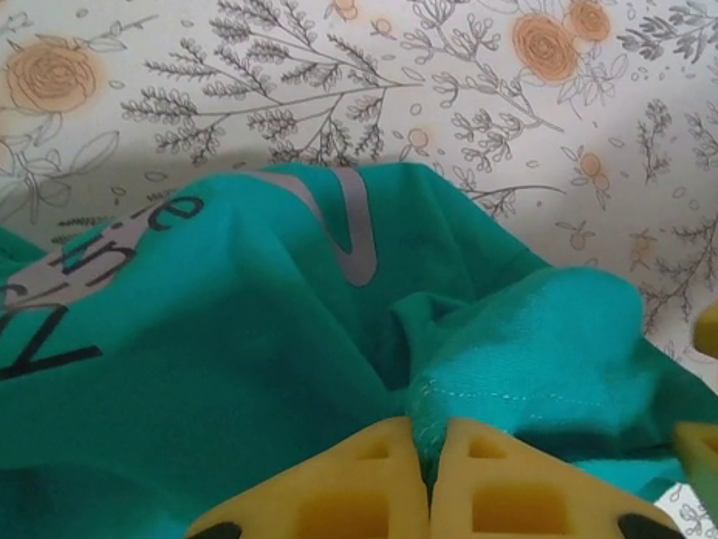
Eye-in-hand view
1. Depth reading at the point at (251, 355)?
6.5 inches.
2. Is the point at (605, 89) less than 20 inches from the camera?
Yes.
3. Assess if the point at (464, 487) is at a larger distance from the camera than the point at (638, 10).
No.
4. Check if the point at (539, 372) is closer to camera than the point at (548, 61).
Yes.
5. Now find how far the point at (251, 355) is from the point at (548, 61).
8.6 inches.
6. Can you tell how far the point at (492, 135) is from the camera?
10.6 inches.
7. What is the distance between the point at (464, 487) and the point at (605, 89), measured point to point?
11.2 inches.
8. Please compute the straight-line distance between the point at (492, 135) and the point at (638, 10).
5.7 inches.
